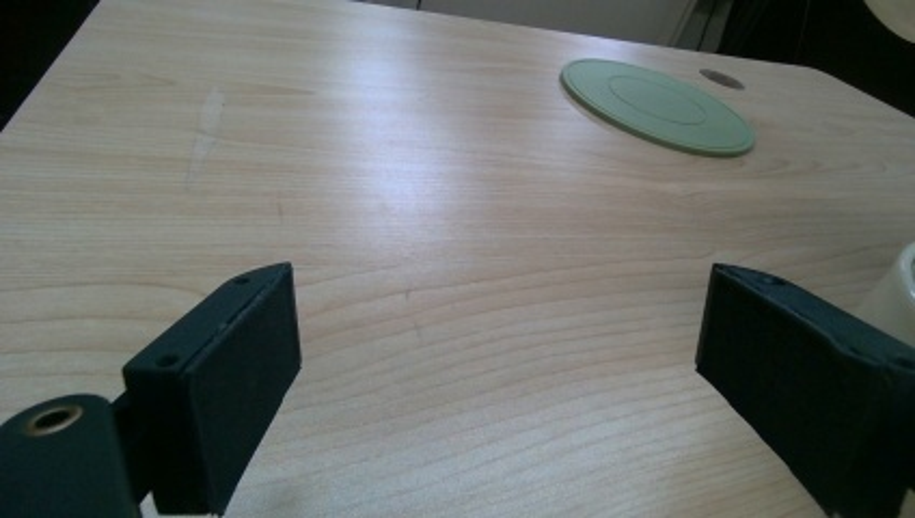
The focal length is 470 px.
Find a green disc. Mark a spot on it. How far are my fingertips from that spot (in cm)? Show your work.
Where the fingertips would meet: pixel (497, 290), depth ≈ 11.4 cm
Green disc: pixel (637, 98), depth ≈ 37.1 cm
Ahead = object depth - fingertip depth = 37.1 - 11.4 = 25.7 cm
Right of the fingertips ≈ 13.3 cm
Down from the fingertips ≈ -13.6 cm
Total distance = √(ahead² + right² + down²) = √(25.7² + 13.3² + (-13.6)²) = 32.0 cm
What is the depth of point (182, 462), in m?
0.064
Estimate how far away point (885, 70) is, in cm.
111.4
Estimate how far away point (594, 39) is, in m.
0.494
